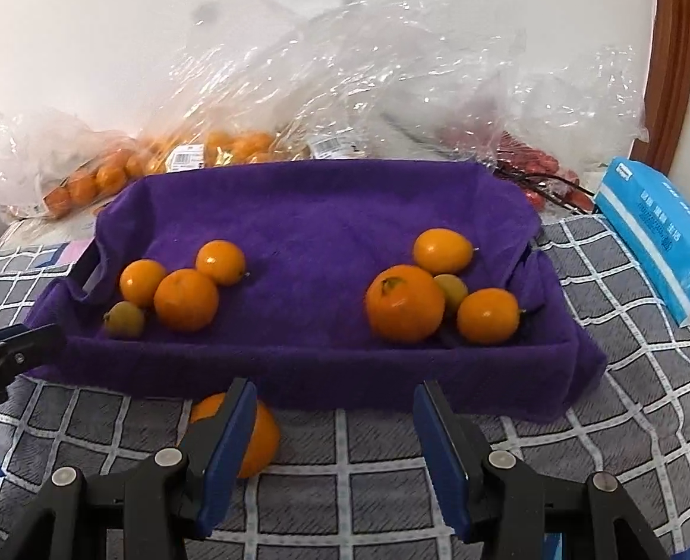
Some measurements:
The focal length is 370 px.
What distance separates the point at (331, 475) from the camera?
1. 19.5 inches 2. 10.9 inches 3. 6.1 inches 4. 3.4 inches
3
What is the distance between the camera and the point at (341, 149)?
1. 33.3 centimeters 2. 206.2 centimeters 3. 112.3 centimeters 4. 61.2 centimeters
1
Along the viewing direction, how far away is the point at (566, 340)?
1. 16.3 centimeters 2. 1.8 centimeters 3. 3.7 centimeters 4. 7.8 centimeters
1
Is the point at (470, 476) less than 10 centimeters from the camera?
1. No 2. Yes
2
